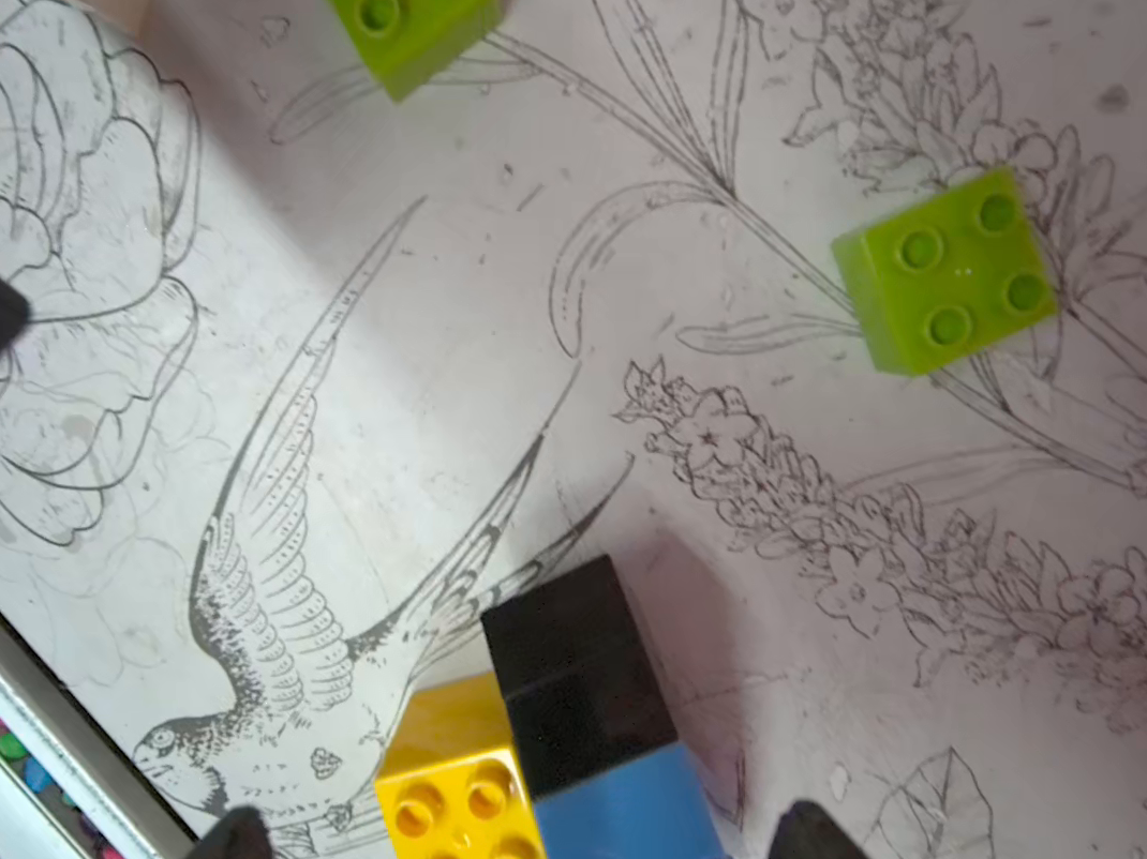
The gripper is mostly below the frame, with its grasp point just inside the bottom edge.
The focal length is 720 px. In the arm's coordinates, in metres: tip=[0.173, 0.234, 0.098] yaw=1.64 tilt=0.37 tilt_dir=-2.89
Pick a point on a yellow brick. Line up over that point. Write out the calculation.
Yellow brick: at (448, 783)
Spot straight below the gripper: (543, 674)
Gap right in the image ≈ -0.020 m
Gap up in the image ≈ -0.024 m
Image right, in the arm's axes = (cos(yaw), sin(yaw)) = (cos(1.64), sin(1.64)) = (-0.069, 0.998)
Image up, in the arm's axes = (-sin(yaw), cos(yaw)) = (-0.998, -0.069)
Move = gap right × image right + gap up × image up = -0.020 × (-0.069, 0.998) + (-0.024) × (-0.998, -0.069) = (0.025, -0.018) m
Goal = tip + move = (0.173, 0.234) + (0.025, -0.018) = (0.198, 0.216) m
Distance to move = √(0.025² + (-0.018)²) = 0.031 m
Lined up before moving (within 0.02 m)? 0.031 ≥ 0.02, so no
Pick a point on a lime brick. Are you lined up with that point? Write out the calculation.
Lime brick: at (941, 274)
Spot straight below the gripper: (543, 674)
Gap right in the image ≈ 0.080 m
Gap up in the image ≈ 0.077 m
Image right, in the arm's axes = (cos(yaw), sin(yaw)) = (cos(1.64), sin(1.64)) = (-0.069, 0.998)
Image up, in the arm's axes = (-sin(yaw), cos(yaw)) = (-0.998, -0.069)
Move = gap right × image right + gap up × image up = 0.080 × (-0.069, 0.998) + 0.077 × (-0.998, -0.069) = (-0.082, 0.075) m
Goal = tip + move = (0.173, 0.234) + (-0.082, 0.075) = (0.091, 0.309) m
Distance to move = √((-0.082)² + 0.075²) = 0.111 m
Lined up (within 0.02 m)? 0.111 ≥ 0.02, so no
